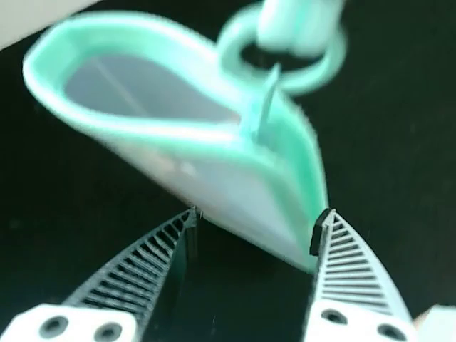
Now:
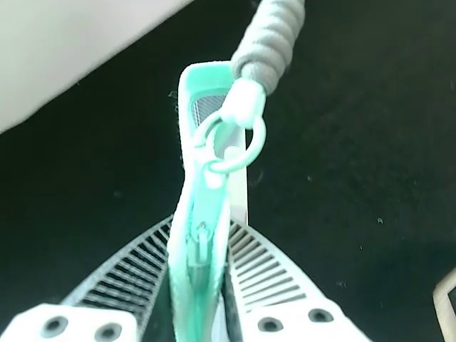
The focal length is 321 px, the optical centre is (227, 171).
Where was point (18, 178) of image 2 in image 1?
out of view
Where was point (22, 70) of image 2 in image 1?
out of view
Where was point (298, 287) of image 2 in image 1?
on the gripper
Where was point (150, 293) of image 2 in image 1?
on the gripper
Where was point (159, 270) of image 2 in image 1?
on the gripper
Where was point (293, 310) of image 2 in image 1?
on the gripper
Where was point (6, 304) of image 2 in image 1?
out of view
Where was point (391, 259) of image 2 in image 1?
hidden
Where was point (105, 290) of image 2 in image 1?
on the gripper
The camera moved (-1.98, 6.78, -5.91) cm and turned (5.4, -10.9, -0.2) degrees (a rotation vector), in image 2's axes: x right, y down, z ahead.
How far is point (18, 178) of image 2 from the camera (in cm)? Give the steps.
In image 1: out of view, so can't triangulate
Depth by eye ≈ 47.0 cm
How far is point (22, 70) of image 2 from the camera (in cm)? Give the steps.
In image 1: out of view, so can't triangulate
Depth by eye ≈ 45.5 cm
